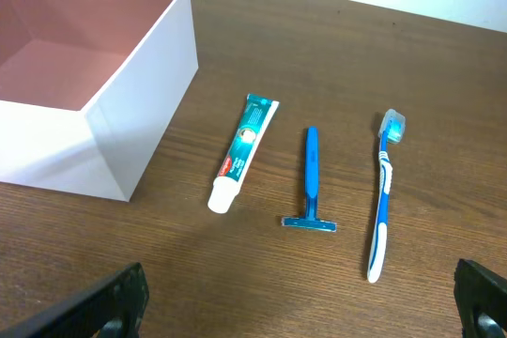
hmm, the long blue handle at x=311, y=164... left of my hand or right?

right

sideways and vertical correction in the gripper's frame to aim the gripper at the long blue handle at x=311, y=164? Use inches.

right 0.6 / down 1.5

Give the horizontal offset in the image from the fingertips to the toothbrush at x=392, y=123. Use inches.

right 4.1

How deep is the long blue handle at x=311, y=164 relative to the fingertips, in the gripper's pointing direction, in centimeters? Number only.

17.3

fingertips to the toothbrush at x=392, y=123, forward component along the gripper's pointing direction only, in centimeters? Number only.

24.0

